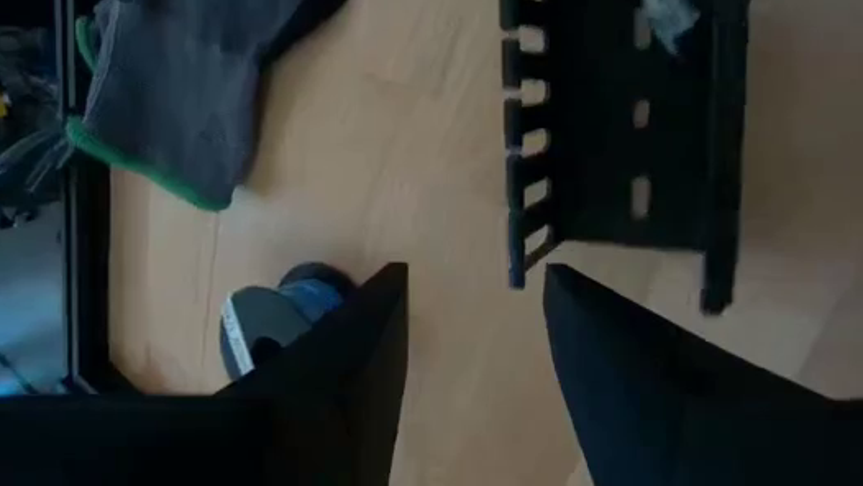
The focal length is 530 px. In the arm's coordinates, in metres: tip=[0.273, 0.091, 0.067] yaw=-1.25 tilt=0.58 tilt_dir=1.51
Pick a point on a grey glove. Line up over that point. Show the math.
Grey glove: at (174, 82)
Going straight down, the gripper lands at: (576, 230)
Offset right in the picture ≈ -0.175 m
Offset up in the picture ≈ 0.051 m
Picture right, in the arm's axes = (cos(yaw), sin(yaw)) = (cos(-1.25), sin(-1.25)) = (0.315, -0.949)
Picture up, in the arm's axes = (-sin(yaw), cos(yaw)) = (0.949, 0.315)
Move = offset right × picture right + offset up × picture up = -0.175 × (0.315, -0.949) + 0.051 × (0.949, 0.315) = (-0.007, 0.182) m
New position = tip + move = (0.273, 0.091) + (-0.007, 0.182) = (0.266, 0.273) m
Length of the move = √((-0.007)² + 0.182²) = 0.182 m
Already lined up (within 0.02 m)? 0.182 ≥ 0.02, so no
